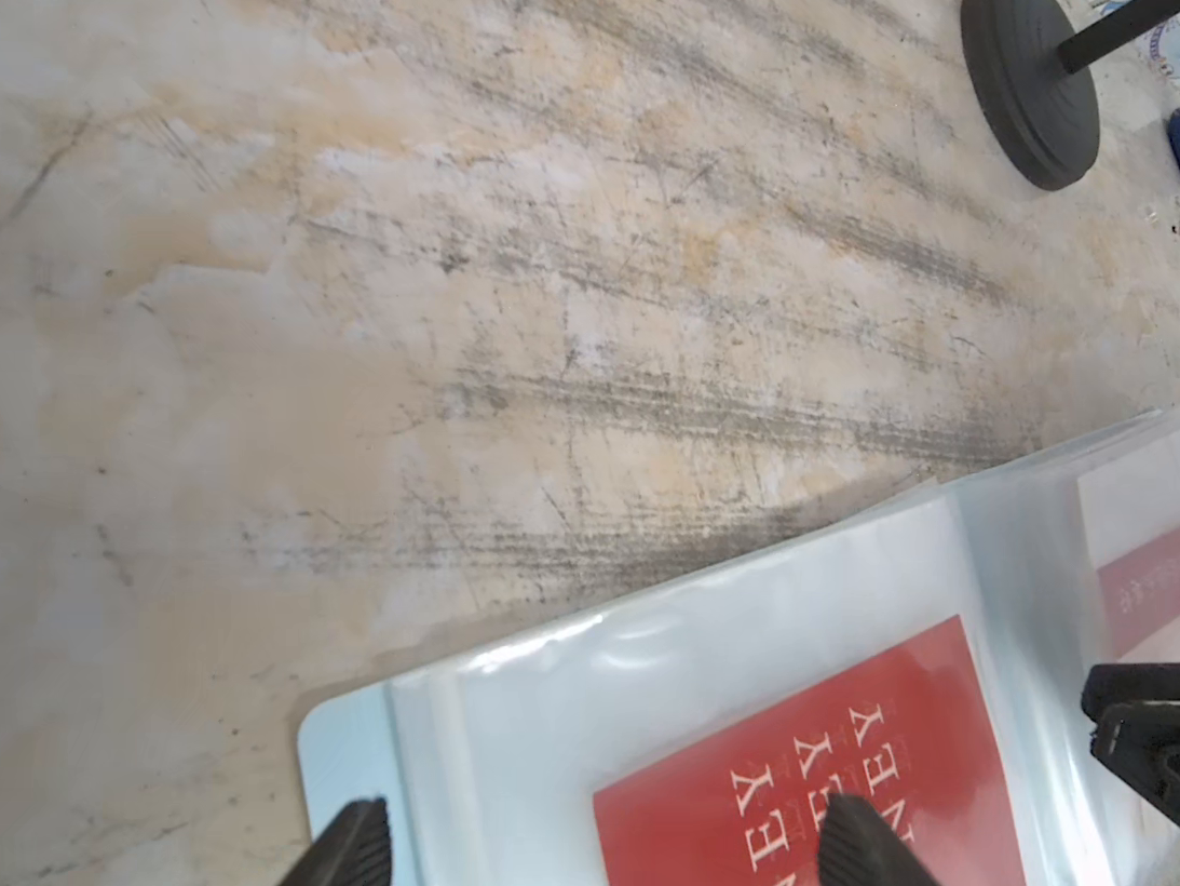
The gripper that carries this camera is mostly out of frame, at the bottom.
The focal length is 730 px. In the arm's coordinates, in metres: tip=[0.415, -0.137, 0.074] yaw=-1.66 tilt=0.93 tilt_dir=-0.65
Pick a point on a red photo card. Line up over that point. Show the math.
Red photo card: at (710, 828)
Going straight down, the gripper lands at: (437, 780)
Offset right in the image ≈ 0.064 m
Offset up in the image ≈ -0.014 m
Image right, in the arm's axes = (cos(yaw), sin(yaw)) = (cos(-1.66), sin(-1.66)) = (-0.089, -0.996)
Image up, in the arm's axes = (-sin(yaw), cos(yaw)) = (0.996, -0.089)
Move = offset right × image right + offset up × image up = 0.064 × (-0.089, -0.996) + (-0.014) × (0.996, -0.089) = (-0.020, -0.062) m
Goal = tip + move = (0.415, -0.137) + (-0.020, -0.062) = (0.395, -0.199) m
Length of the move = √((-0.020)² + (-0.062)²) = 0.065 m
Lined up to begin with (within 0.02 m)? 0.065 ≥ 0.02, so no
